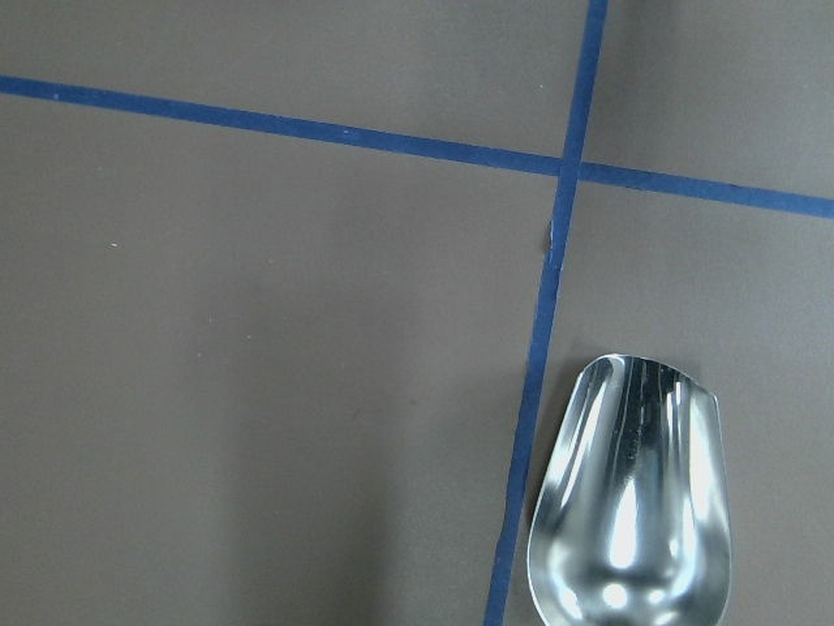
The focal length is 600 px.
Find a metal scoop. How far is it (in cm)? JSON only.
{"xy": [630, 544], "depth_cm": 30.3}
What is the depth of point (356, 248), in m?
0.33
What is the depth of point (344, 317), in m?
0.33
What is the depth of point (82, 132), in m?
0.33
